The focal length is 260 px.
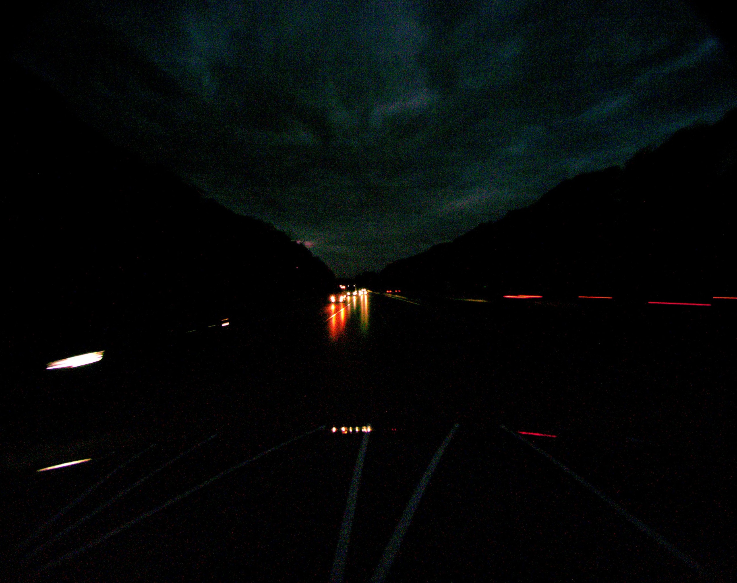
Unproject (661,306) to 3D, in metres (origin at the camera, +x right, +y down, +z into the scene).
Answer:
(16.42, 0.69, 14.59)

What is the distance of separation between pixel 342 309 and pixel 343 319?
26.6 feet

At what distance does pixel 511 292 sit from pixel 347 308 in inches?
1252

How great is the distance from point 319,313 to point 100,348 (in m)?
15.8

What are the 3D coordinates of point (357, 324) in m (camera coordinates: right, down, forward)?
(-0.62, 1.49, 12.97)

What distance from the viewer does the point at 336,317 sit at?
16.6 meters

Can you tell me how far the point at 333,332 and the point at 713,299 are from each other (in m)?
18.8

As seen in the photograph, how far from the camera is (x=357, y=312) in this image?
19.4 metres

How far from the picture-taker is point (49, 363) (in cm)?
369

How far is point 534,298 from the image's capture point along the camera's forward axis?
1987 centimetres

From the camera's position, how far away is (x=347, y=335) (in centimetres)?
985

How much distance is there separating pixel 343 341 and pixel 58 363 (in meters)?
6.17

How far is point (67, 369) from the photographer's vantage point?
3.64 meters

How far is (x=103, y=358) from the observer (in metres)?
3.86

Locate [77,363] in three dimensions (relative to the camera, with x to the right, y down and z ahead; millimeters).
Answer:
(-4186, 981, 3707)

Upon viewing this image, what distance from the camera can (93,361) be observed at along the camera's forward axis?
12.4 feet

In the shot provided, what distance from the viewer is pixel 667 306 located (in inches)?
563
